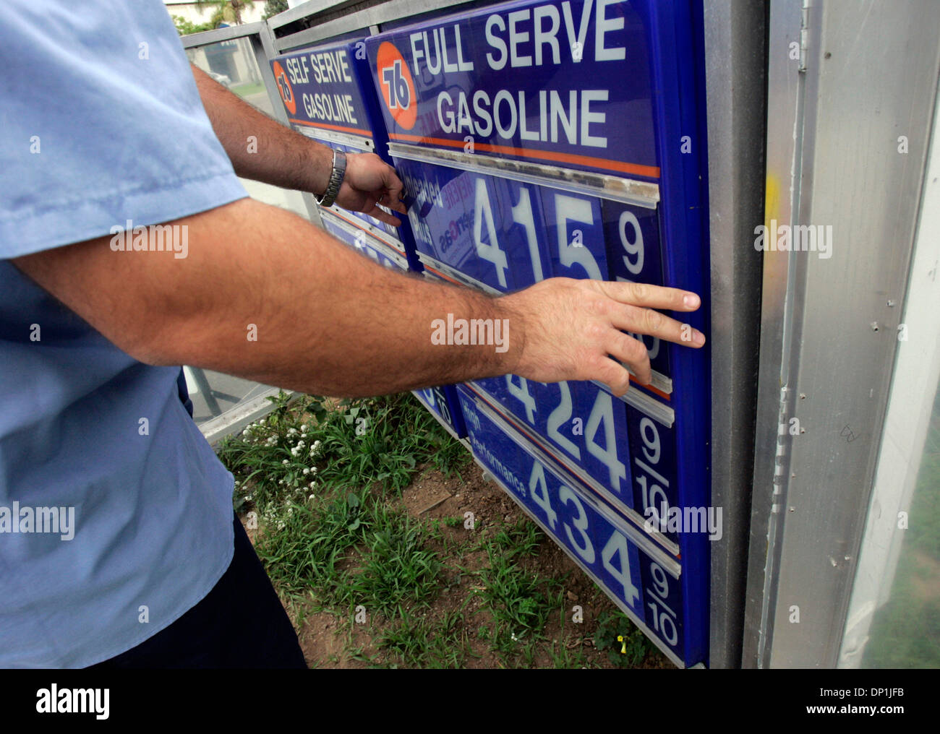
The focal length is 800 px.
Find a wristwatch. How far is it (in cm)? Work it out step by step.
Pixel: (334, 179)
Edge pixels: (325, 206), (342, 151)
Size in the image = sqrt((342 - 325)^2 + (206 - 151)^2) = 58 px
True size: about 6.9 cm
Depth = focal length * true size / size in the image = 800 * 6.9 / 58 = 95.2 cm
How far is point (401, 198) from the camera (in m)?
1.02
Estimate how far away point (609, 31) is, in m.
0.56
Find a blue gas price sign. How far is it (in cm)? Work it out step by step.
Pixel: (589, 532)
Edge pixels: (458, 388), (704, 649)
Size in the image = sqrt((704 - 458)^2 + (649 - 388)^2) = 359 px
True size: about 39.0 cm
Depth = focal length * true size / size in the image = 800 * 39.0 / 359 = 86.9 cm
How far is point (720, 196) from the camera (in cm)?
56.9
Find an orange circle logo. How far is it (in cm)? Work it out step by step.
Pixel: (397, 85)
Edge pixels: (384, 41), (409, 128)
Size in the image = sqrt((409 - 384)^2 + (128 - 41)^2) = 91 px
True size: about 10.1 cm
Depth = focal length * true size / size in the image = 800 * 10.1 / 91 = 88.8 cm
